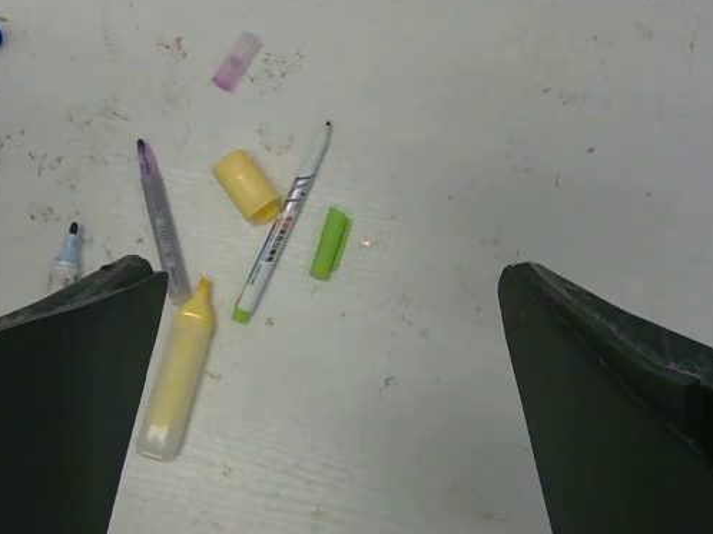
Prompt: Versus the purple pen near column 149, row 172, is the white pen near column 275, row 241 further right or further left in the image?
Response: right

Prompt: in the frame, does the yellow marker near column 165, row 418 sit left or right of the white pen near column 275, row 241?
Response: left

Prompt: Please say which way the yellow cap near column 236, row 172 must be moved horizontally for it to be centred in this photo.
Response: right

